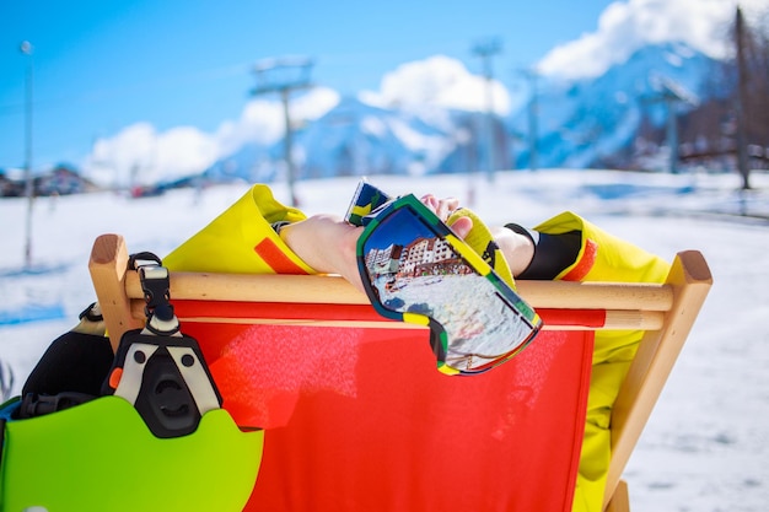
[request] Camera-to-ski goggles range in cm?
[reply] 80.2
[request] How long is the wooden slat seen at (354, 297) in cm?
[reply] 52.2
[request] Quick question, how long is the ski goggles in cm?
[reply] 18.2
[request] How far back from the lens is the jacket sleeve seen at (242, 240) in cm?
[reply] 87.3
